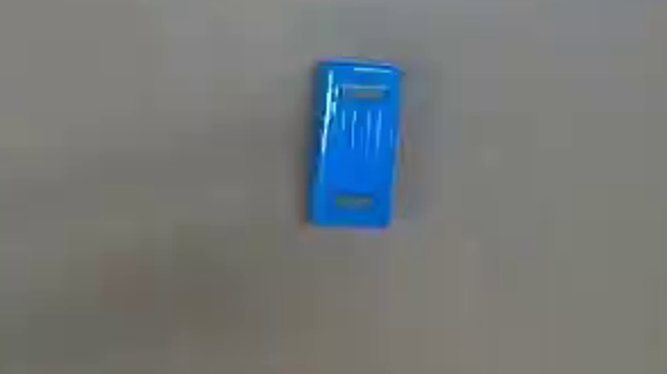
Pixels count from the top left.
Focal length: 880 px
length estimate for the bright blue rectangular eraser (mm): 107
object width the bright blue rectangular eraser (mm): 53
